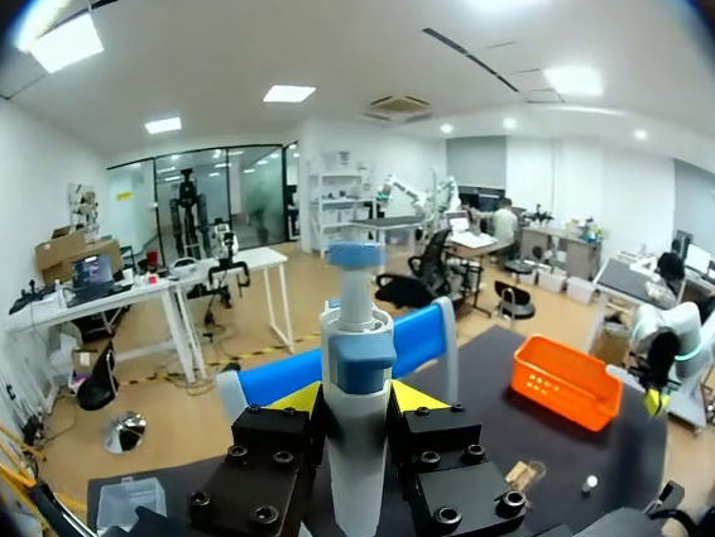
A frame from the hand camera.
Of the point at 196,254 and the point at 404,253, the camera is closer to the point at 196,254.
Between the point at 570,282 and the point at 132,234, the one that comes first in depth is the point at 570,282.
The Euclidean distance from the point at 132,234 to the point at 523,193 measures 7.90 m.
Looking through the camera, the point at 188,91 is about 2.20 m away.
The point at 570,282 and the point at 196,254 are 4.59 m apart.
